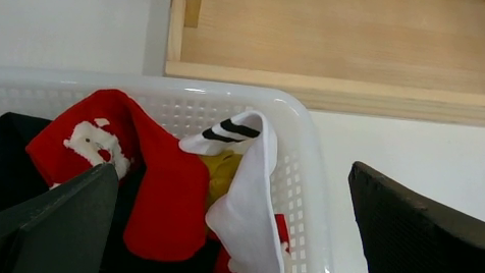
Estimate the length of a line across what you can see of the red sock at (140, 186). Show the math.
True size ~ 15.7 cm
Endpoints: (60, 115), (204, 242)
Apparent size = sqrt((204 - 60)**2 + (242 - 115)**2) = 192 px
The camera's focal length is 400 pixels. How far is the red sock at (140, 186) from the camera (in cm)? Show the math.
Distance = focal length * true size / apparent size = 400 * 15.7 / 192 = 32.7 cm
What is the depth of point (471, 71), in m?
0.53
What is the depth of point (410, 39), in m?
0.53
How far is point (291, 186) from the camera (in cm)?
33.9
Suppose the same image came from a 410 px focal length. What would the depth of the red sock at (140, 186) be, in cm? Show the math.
Distance = focal length * true size / apparent size = 410 * 15.7 / 192 = 33.5 cm
